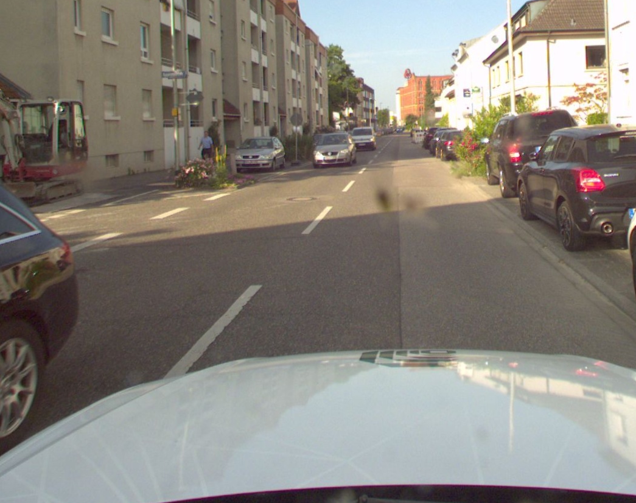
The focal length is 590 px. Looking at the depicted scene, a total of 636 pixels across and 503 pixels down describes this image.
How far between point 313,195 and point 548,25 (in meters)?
25.1

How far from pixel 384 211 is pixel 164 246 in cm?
417

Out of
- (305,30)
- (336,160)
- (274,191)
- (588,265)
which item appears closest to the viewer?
(588,265)

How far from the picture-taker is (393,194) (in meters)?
13.6

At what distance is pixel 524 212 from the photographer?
30.0ft

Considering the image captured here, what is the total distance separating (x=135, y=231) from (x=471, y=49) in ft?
177

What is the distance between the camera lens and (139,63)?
79.1 feet

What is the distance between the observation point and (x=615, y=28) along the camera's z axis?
58.5ft

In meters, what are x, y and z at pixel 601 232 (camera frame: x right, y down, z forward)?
(3.26, -0.18, 6.51)

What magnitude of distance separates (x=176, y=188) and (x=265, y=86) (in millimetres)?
30965

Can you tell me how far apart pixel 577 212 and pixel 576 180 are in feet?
1.22

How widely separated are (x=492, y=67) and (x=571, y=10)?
14.4 m

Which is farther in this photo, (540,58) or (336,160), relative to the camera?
(540,58)

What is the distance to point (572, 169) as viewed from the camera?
257 inches

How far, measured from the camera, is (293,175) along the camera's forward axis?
69.9 ft

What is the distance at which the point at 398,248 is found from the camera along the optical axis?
7.49m

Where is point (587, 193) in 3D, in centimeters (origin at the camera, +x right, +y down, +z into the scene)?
(310, -61, 645)

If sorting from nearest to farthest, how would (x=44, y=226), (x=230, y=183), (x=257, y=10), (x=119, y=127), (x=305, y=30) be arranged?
1. (x=44, y=226)
2. (x=230, y=183)
3. (x=119, y=127)
4. (x=257, y=10)
5. (x=305, y=30)

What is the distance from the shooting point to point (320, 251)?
757 cm

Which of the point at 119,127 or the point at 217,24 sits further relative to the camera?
the point at 217,24

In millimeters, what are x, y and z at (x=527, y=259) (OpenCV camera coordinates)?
(2428, 105, 6688)

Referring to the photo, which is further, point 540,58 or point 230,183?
point 540,58

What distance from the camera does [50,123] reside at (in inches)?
639
